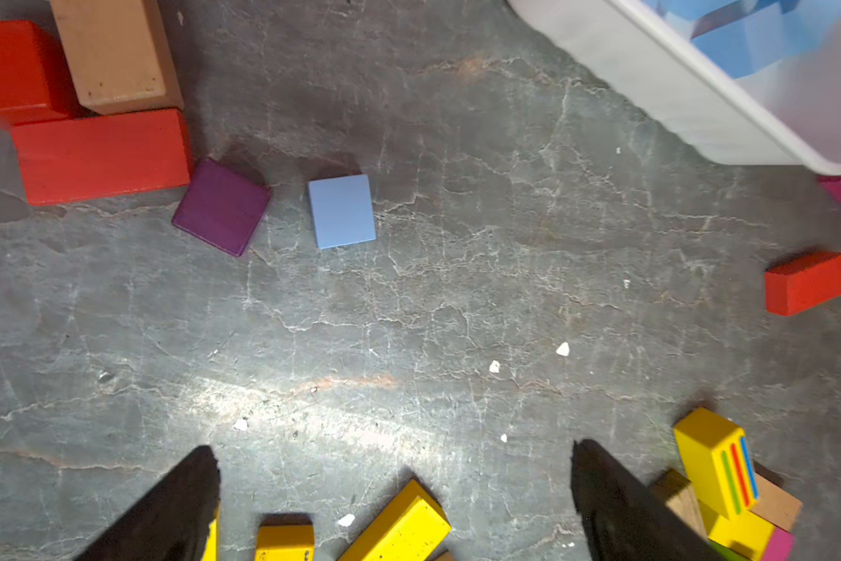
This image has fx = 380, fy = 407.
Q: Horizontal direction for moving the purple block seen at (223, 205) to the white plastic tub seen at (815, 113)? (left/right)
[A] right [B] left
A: A
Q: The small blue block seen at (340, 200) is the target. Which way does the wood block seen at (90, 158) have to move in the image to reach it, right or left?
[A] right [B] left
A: A
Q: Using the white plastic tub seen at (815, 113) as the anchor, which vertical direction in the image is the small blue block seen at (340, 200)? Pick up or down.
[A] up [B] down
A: B
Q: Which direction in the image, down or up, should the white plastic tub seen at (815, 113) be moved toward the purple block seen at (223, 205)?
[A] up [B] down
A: B
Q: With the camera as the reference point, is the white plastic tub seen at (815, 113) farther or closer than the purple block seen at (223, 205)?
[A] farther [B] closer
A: A
